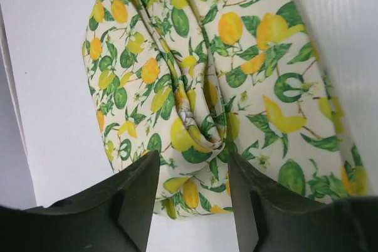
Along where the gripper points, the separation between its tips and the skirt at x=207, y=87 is 5.3cm.
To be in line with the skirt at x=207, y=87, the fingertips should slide 1.0cm right.
